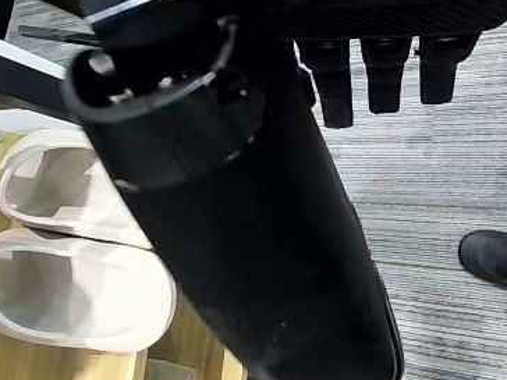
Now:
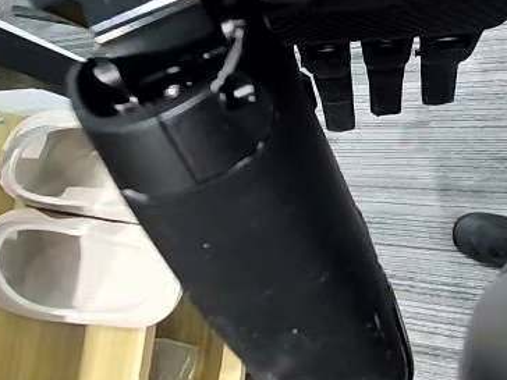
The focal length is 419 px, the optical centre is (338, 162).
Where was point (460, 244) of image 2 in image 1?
[466, 263]
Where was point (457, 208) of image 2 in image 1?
[463, 225]
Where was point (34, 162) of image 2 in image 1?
[29, 181]
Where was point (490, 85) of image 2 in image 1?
[494, 99]
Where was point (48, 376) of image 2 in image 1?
out of view
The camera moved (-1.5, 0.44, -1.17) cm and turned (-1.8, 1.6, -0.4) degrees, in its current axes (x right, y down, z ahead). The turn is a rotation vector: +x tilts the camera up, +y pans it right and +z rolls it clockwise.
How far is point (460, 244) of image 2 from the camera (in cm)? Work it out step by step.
In image 1: (466, 263)
Lens distortion: small
Corrected for the turn = (466, 263) rotated by (1.8, -1.6, 0.4) degrees = (452, 249)
Shift in x = 452 - 460 = -8 px, too small to triangulate
Estimated depth ≈ 60.1 cm
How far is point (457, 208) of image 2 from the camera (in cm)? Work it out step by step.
In image 1: (463, 225)
Lens distortion: small
Corrected for the turn = (463, 225) rotated by (1.8, -1.6, 0.4) degrees = (449, 212)
Shift in x = 449 - 457 = -8 px, too small to triangulate
Estimated depth ≈ 62.3 cm
